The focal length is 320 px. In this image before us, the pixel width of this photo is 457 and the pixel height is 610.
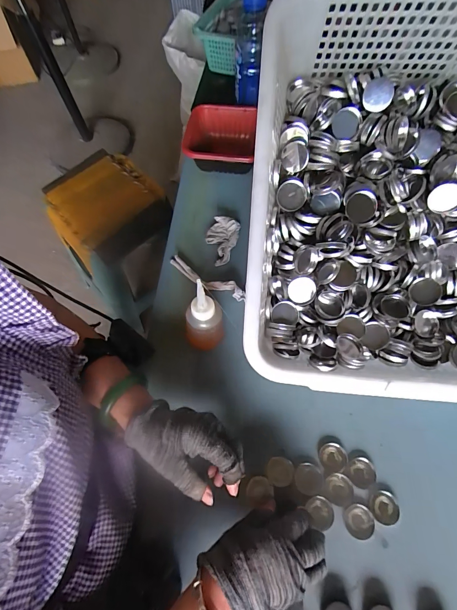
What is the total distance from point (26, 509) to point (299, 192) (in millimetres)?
399

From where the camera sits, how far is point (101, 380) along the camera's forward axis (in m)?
0.37

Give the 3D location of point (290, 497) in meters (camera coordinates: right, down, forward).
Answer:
(0.075, 0.233, 0.384)

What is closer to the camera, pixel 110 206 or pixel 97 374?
pixel 97 374

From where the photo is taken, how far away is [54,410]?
238mm

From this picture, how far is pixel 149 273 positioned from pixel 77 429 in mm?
1219

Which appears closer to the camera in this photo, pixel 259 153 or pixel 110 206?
pixel 259 153

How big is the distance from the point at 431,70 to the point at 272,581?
1.966ft

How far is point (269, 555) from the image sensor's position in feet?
0.97

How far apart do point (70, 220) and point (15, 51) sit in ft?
6.11

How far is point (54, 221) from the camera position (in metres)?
0.89

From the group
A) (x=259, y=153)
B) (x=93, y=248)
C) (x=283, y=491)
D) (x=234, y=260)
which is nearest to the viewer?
(x=259, y=153)

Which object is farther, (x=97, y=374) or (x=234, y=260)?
(x=234, y=260)

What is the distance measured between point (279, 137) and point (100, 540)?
48.9cm

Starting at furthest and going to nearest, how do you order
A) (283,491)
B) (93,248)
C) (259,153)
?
1. (93,248)
2. (283,491)
3. (259,153)

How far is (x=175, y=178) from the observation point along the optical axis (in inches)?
62.35

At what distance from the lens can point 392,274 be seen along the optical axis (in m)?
0.41

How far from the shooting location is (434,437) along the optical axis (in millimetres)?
415

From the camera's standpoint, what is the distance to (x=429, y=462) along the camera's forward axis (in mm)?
405

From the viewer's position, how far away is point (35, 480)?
217 millimetres

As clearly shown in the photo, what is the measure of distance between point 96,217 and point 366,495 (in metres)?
0.85

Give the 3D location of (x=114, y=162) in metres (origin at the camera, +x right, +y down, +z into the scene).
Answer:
(-0.348, -0.433, 0.956)

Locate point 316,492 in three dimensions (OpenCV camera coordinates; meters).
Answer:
(0.106, 0.229, 0.387)
